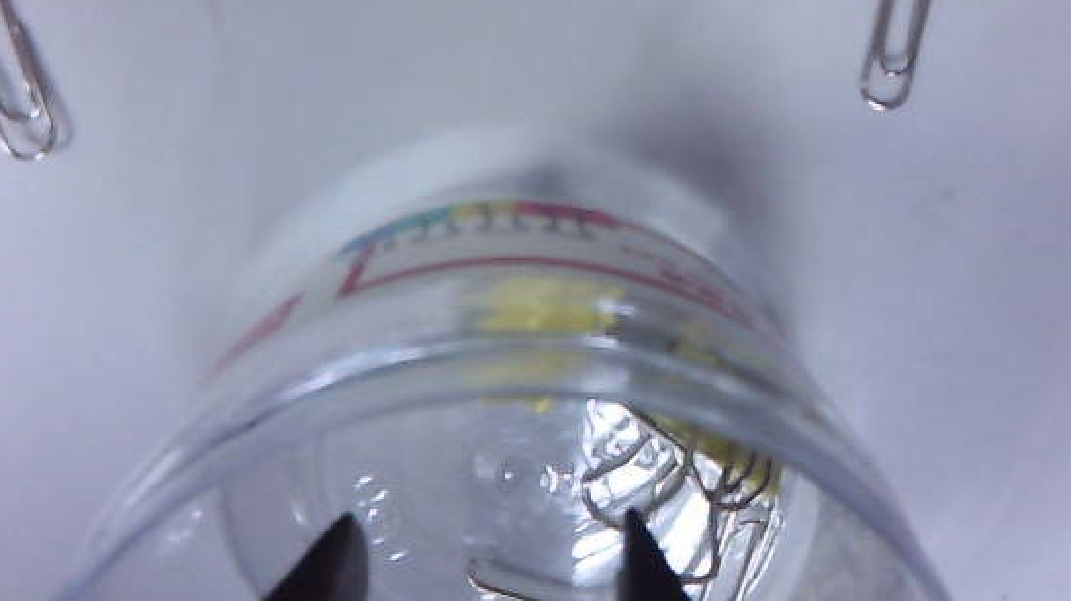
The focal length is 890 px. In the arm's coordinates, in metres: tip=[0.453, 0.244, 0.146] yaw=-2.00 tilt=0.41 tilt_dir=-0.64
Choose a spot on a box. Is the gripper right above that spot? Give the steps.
Box: pixel (535, 367)
Spot straight below the gripper: (504, 362)
Error right in the image ≈ 0.005 m
Error up in the image ≈ -0.001 m
Image right, in the arm's axes = (cos(yaw), sin(yaw)) = (cos(-2.00), sin(-2.00)) = (-0.416, -0.909)
Image up, in the arm's axes = (-sin(yaw), cos(yaw)) = (0.909, -0.416)
Move = error right * image right + error up * image up = 0.005 * (-0.416, -0.909) + (-0.001) * (0.909, -0.416) = (-0.003, -0.004) m
Target = tip + move = (0.453, 0.244) + (-0.003, -0.004) = (0.450, 0.240) m
Length of the move = sqrt((-0.003)^2 + (-0.004)^2) = 0.005 m
Lined up (within 0.02 m)? 0.005 < 0.02, so yes
